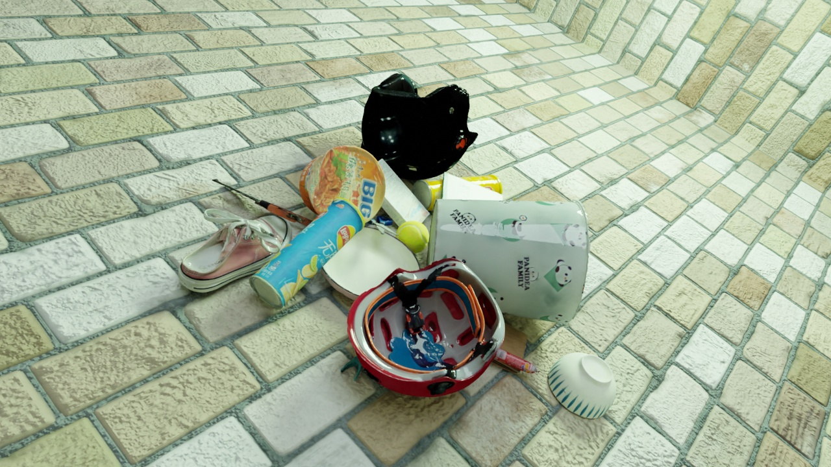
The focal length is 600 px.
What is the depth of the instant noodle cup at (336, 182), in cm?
112.5
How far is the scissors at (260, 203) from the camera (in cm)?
109.2
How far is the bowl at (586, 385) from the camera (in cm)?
102.4
